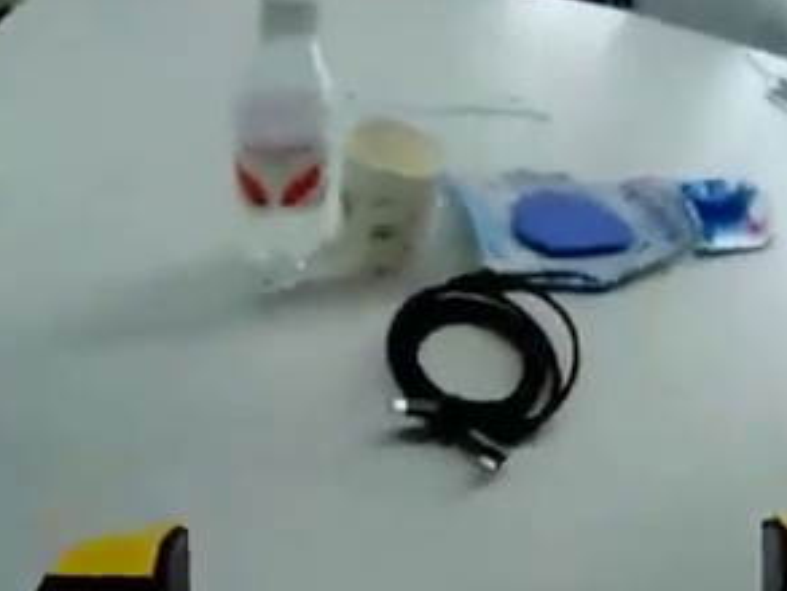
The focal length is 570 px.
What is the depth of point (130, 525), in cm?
21.4
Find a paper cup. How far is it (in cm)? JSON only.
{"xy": [382, 202], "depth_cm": 33.2}
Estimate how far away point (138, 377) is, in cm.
27.2
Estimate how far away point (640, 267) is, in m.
0.427
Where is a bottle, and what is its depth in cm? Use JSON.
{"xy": [286, 84], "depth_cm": 25.9}
